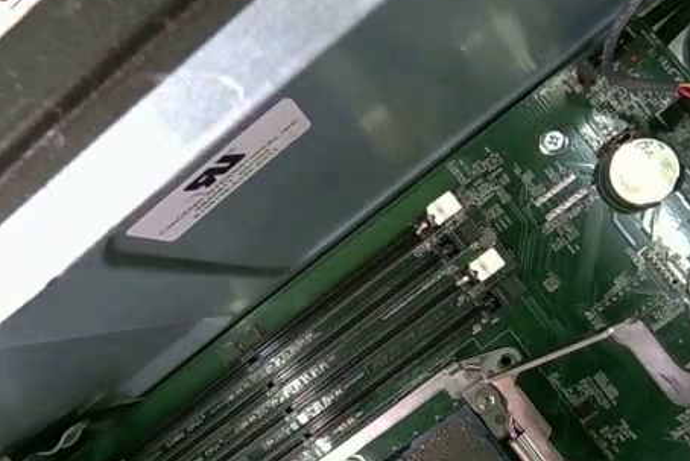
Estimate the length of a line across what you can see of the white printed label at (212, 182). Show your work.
Physical span: about 3.0 cm
Edge pixels: (146, 238), (300, 109)
Apparent span = sqrt((300 - 146)^2 + (238 - 109)^2) = 201 px
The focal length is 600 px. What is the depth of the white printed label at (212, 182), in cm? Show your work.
Depth = focal length * physical span / apparent span = 600 * 3.0 / 201 = 9.0 cm
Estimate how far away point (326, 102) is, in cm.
9.0
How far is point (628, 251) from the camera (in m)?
0.184
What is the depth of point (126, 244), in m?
0.087
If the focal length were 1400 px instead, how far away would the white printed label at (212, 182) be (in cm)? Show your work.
Depth = focal length * physical span / apparent span = 1400 * 3.0 / 201 = 20.9 cm
